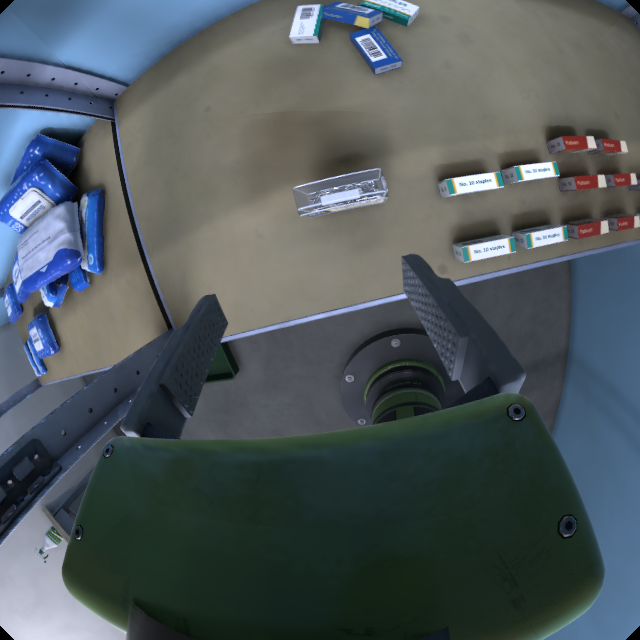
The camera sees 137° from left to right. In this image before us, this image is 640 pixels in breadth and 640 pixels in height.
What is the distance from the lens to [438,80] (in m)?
0.160

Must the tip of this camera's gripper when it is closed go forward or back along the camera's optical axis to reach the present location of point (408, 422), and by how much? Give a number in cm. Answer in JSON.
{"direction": "back", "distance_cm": 10.0}

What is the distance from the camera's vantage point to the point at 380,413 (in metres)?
0.634

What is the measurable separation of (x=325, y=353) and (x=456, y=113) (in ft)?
2.471

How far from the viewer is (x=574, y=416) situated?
0.628 meters

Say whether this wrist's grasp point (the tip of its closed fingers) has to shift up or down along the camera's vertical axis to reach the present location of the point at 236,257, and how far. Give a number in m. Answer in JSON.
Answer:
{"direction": "up", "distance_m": 0.049}

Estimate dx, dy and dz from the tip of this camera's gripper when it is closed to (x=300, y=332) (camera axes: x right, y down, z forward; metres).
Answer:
(-0.056, 0.056, 0.699)

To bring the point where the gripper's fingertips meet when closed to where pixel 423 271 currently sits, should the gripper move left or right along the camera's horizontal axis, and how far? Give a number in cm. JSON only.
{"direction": "right", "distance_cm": 5.4}

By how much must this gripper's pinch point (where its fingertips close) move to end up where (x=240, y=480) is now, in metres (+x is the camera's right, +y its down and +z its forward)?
(-0.008, 0.045, -0.105)

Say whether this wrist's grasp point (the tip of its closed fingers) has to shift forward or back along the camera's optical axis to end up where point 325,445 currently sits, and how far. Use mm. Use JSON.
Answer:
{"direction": "back", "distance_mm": 101}

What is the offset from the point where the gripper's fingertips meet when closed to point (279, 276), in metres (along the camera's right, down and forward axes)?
(-0.034, -0.028, 0.117)

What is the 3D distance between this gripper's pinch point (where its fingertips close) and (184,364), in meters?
0.075

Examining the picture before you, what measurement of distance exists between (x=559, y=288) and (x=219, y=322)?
0.965m

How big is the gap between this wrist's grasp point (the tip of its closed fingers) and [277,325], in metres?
0.143

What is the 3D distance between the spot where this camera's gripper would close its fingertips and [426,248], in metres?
0.140

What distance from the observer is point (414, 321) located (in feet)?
2.493

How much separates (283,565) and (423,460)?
0.028 m

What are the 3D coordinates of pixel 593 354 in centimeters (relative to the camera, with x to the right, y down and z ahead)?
(86.4, 10.9, 51.9)

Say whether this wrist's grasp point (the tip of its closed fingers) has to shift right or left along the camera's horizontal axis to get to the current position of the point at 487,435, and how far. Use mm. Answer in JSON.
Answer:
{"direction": "right", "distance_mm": 36}

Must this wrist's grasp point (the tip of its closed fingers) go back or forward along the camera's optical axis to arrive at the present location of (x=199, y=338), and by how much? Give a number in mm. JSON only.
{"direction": "back", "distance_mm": 26}
